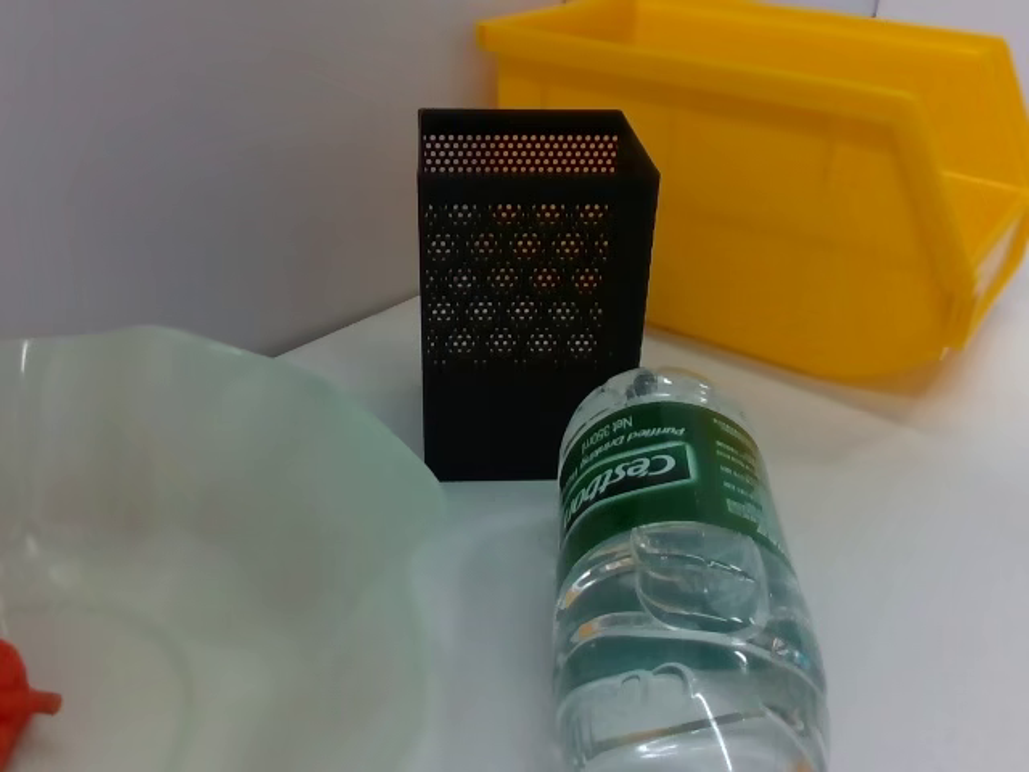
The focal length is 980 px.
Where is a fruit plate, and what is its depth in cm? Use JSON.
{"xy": [211, 529], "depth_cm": 29.6}
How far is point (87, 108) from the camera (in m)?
0.313
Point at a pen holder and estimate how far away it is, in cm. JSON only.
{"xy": [529, 290], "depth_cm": 30.2}
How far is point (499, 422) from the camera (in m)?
0.328
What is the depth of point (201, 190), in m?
0.355
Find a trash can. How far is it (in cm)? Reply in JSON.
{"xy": [774, 176], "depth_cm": 37.0}
